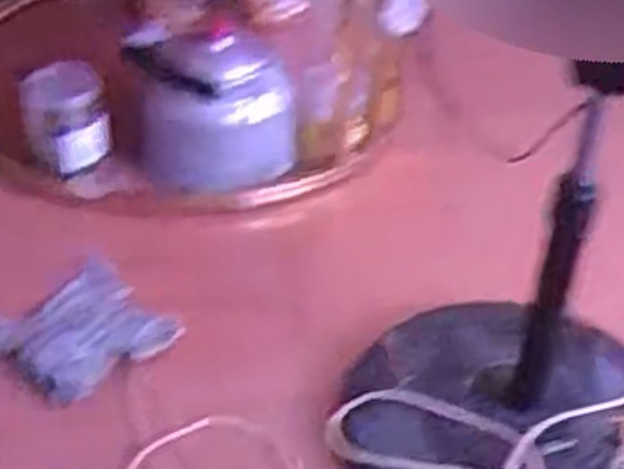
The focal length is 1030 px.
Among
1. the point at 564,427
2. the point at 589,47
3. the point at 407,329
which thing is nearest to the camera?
the point at 564,427

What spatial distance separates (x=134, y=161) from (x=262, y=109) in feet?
0.635

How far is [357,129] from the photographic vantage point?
56.09 inches

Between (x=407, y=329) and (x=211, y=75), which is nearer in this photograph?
(x=407, y=329)

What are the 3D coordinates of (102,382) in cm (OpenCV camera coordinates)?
(-22.8, 16.1, 111.6)

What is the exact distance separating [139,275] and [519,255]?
485mm

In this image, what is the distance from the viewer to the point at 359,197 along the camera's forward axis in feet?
4.567

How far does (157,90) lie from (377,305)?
41.0cm

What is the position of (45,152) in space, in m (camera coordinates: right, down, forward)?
(-0.348, -0.107, 1.332)

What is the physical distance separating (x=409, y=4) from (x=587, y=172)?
46.5 cm

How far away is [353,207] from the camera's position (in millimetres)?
1370

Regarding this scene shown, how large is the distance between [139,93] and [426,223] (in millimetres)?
411

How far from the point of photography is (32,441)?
105.2 cm

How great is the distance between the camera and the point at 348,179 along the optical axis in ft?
4.626

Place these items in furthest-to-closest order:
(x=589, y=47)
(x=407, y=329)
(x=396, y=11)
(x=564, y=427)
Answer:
(x=589, y=47) > (x=396, y=11) > (x=407, y=329) > (x=564, y=427)

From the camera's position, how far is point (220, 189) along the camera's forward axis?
1.357 metres

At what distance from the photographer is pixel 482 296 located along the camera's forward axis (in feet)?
3.950

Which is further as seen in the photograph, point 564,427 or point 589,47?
point 589,47

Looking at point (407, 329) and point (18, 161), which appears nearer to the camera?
point (407, 329)

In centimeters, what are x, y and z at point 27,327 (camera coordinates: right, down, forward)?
(-31.9, 10.4, 114.4)

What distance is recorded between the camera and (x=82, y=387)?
111.2cm

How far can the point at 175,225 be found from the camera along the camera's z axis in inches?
53.03

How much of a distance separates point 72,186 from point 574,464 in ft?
2.365
